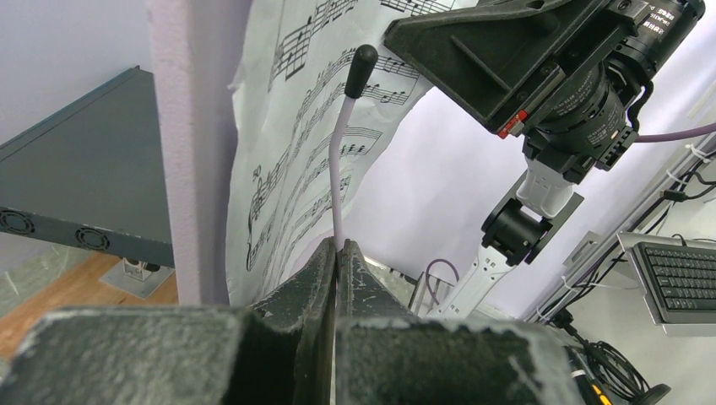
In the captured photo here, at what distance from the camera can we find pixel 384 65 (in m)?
0.198

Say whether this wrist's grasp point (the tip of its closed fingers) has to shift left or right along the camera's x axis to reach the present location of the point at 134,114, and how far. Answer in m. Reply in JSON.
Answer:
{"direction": "left", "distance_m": 0.370}

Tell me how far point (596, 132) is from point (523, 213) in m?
0.305

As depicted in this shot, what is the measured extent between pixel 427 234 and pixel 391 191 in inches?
5.73

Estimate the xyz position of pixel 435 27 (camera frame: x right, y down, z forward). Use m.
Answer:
(0.040, -0.091, 0.186)

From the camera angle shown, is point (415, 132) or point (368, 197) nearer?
point (415, 132)

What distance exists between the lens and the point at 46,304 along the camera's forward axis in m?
0.624

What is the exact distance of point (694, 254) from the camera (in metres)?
0.721

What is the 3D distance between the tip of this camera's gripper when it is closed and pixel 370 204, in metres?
0.801

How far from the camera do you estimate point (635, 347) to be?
3.486 feet

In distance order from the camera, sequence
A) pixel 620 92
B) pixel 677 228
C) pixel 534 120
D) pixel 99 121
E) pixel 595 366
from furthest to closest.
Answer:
pixel 595 366, pixel 677 228, pixel 99 121, pixel 620 92, pixel 534 120

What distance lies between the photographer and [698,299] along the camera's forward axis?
0.663 m

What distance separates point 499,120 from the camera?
215 mm

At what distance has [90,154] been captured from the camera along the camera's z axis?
503 millimetres

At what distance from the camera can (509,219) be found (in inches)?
21.49

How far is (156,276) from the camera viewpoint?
72.3 centimetres

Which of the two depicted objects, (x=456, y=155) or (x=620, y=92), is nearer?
(x=620, y=92)

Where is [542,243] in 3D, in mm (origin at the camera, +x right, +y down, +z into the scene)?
(271, 56, 530)

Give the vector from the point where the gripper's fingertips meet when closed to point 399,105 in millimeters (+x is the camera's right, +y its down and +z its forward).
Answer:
(32, -77, 69)

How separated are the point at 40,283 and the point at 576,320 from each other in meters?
1.285

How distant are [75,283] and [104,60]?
1.375 ft

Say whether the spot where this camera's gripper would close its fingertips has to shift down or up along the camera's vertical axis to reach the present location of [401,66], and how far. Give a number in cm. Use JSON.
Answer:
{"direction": "up", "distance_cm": 9.4}

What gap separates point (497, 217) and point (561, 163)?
22.7cm

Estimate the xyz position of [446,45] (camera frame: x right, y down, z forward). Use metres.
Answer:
(0.047, -0.085, 0.193)

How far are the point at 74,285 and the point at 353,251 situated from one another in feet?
2.493

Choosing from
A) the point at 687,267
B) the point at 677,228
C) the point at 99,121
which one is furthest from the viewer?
the point at 677,228

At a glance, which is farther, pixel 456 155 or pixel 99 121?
pixel 456 155
